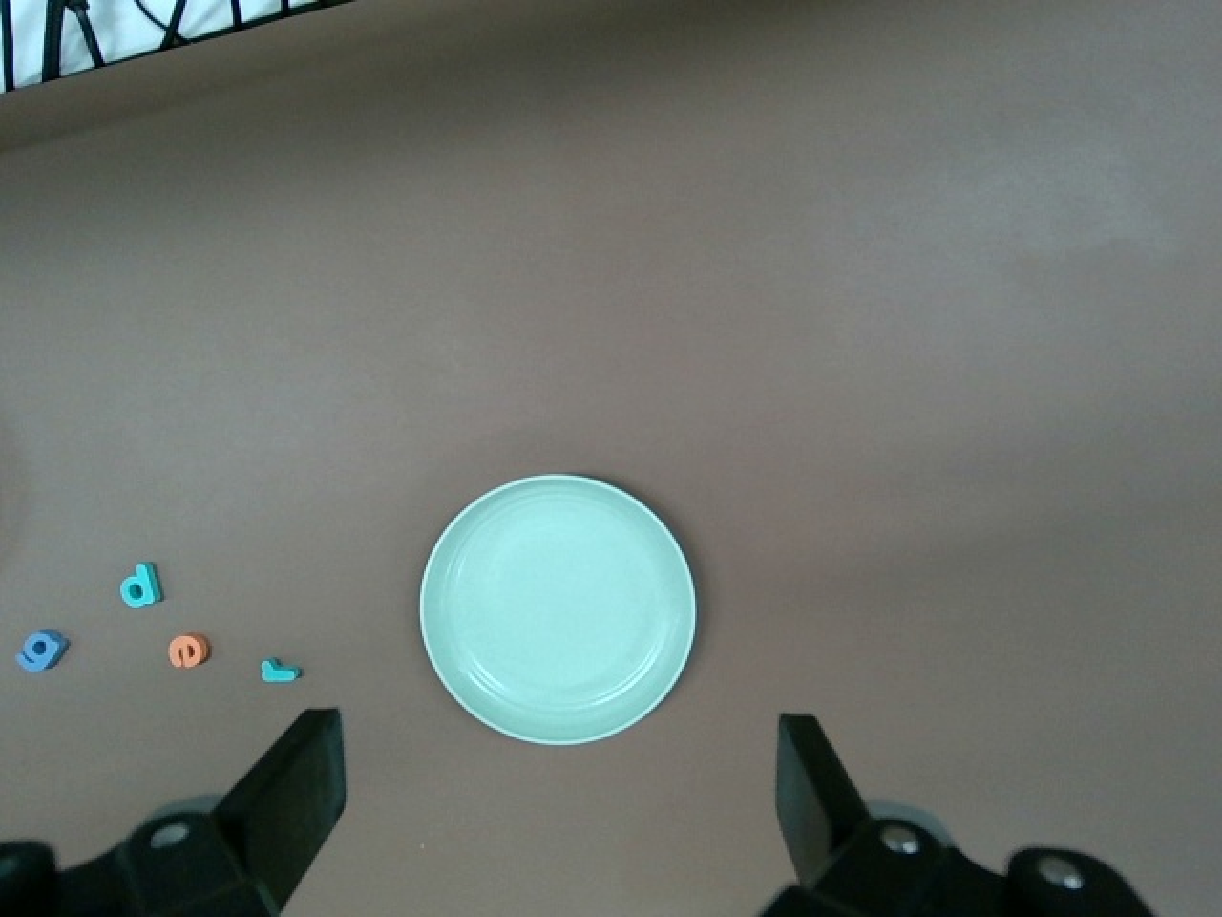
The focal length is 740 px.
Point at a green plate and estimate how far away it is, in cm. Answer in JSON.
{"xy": [558, 593], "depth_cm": 55.0}
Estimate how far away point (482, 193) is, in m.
0.53
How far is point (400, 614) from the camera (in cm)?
55.9
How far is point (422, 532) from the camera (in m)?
0.55
